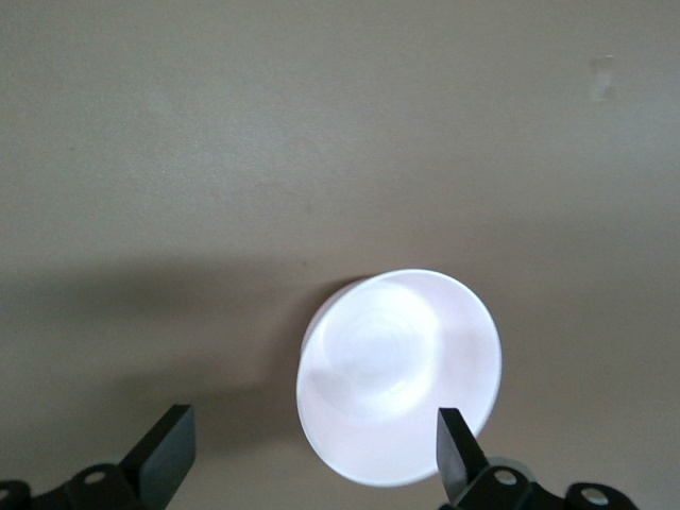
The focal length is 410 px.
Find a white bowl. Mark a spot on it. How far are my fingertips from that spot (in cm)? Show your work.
Where the fingertips would meet: at (317, 415), depth ≈ 16.4 cm
White bowl: at (402, 345), depth ≈ 26.6 cm
Ahead = object depth - fingertip depth = 26.6 - 16.4 = 10.2 cm
Right of the fingertips ≈ 4.8 cm
Down from the fingertips ≈ -0.7 cm
Distance = √(ahead² + right² + down²) = √(10.2² + 4.8² + (-0.7)²) = 11.3 cm
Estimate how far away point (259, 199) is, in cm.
23.0
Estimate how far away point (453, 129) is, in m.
0.262
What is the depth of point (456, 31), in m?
0.256
